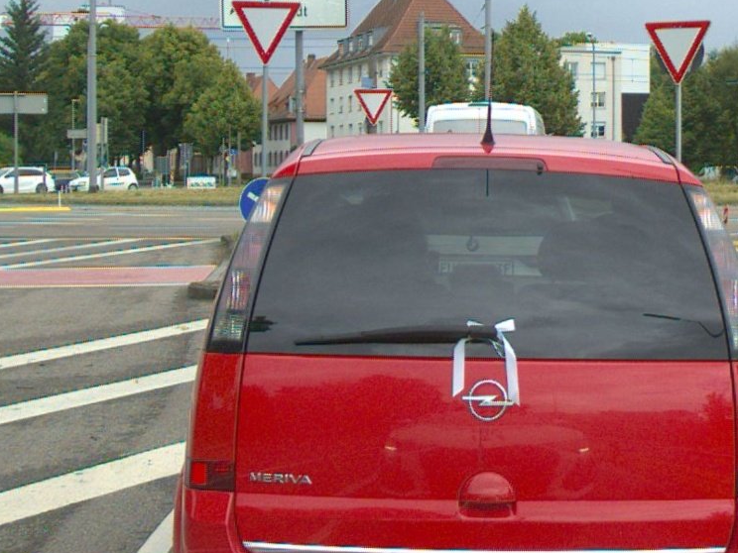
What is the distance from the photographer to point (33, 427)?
980 cm

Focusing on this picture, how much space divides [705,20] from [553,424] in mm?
15530

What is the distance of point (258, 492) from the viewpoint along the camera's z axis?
4009 millimetres

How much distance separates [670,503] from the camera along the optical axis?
3.90 m

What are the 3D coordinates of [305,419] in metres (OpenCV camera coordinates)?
(-0.15, 0.33, 3.95)

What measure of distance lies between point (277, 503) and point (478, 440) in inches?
21.0

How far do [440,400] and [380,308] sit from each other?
0.86 feet

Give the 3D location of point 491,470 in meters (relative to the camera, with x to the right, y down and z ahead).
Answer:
(0.30, 0.45, 3.91)

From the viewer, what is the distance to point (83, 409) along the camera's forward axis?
1058 centimetres

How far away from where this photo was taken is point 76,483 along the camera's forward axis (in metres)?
8.05

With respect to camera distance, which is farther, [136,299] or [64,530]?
[136,299]

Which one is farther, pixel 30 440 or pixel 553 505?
pixel 30 440

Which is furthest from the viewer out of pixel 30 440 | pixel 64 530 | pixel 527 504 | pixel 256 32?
pixel 256 32

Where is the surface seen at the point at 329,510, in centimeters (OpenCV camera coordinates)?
(-10, 56, 408)

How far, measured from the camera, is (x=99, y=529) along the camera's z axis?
6.96 meters

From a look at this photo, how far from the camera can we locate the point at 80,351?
14181 mm

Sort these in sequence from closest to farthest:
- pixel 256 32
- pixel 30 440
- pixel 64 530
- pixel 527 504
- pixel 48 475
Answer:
pixel 527 504 < pixel 64 530 < pixel 48 475 < pixel 30 440 < pixel 256 32

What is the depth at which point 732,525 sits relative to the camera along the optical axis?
153 inches

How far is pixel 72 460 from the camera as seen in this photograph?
8.71 meters

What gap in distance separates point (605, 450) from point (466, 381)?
37 cm

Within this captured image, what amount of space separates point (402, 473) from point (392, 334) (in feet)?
1.06

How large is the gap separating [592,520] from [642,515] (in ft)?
0.43
